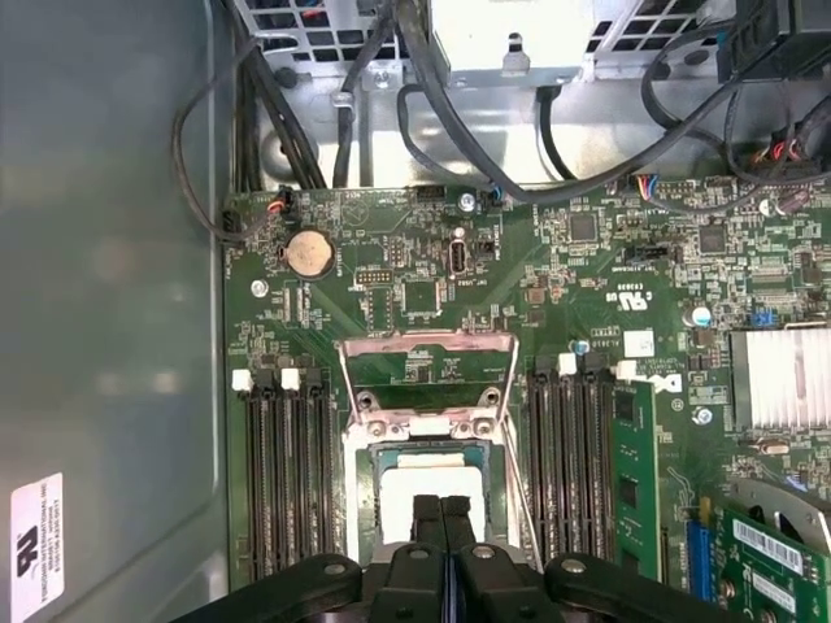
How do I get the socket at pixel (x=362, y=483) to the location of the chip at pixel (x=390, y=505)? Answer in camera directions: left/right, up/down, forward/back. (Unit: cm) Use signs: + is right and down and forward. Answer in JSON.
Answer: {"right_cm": 1.2, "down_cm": 0.7, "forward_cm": -0.7}
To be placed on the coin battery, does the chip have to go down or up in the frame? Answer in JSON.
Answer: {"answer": "up"}
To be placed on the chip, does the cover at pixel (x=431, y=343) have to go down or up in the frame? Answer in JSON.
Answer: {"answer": "down"}
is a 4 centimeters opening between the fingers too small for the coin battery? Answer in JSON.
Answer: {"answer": false}
